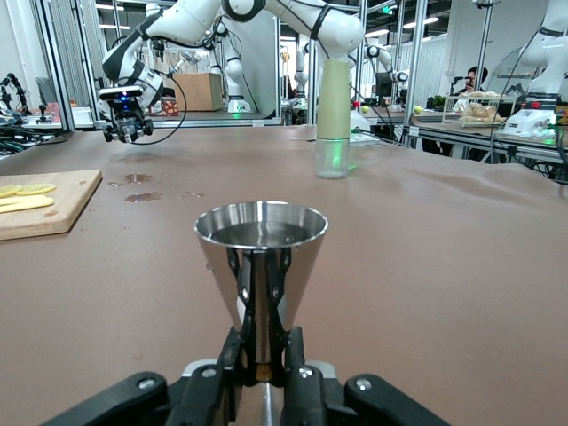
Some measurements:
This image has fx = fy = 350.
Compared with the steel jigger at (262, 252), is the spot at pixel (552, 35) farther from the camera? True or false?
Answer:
true
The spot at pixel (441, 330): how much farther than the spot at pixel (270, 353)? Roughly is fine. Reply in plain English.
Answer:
About 14 centimetres further away.
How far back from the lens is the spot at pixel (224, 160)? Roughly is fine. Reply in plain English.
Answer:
Depth: 94 centimetres.
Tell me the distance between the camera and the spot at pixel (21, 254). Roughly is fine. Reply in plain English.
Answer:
That's 39 centimetres.
